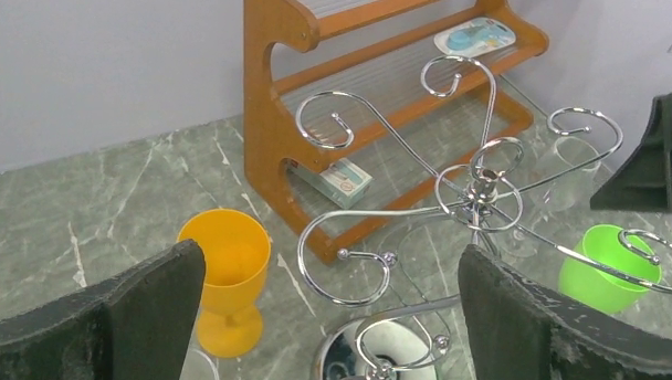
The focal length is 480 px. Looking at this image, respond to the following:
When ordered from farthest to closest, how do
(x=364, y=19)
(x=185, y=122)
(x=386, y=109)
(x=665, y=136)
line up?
(x=185, y=122)
(x=386, y=109)
(x=364, y=19)
(x=665, y=136)

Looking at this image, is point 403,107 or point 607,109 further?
point 607,109

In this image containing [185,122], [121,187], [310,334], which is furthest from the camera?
[185,122]

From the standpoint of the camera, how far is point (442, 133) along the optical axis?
0.83m

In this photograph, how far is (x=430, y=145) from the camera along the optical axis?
808 millimetres

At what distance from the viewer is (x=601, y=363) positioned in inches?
2.52

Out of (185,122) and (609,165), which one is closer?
(185,122)

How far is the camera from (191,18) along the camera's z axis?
2.107ft

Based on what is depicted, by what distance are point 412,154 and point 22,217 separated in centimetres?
56.0

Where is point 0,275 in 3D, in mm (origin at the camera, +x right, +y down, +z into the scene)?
(-387, 99, 556)

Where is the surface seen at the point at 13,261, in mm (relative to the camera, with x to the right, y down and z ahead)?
(-382, 85, 570)

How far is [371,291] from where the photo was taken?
0.61 meters

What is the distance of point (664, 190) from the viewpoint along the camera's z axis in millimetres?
397

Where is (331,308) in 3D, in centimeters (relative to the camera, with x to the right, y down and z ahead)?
(-0.6, 14.6, 58.5)

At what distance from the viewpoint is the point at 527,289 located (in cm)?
10.0

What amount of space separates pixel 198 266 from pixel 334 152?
397 mm

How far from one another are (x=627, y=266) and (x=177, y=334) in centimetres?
50.8

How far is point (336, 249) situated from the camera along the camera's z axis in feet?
2.00

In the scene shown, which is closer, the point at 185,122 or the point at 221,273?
the point at 221,273

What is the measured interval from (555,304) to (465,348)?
523mm

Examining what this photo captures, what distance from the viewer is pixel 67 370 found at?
79 millimetres

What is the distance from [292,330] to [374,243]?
0.17m

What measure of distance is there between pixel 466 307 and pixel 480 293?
0.02 meters
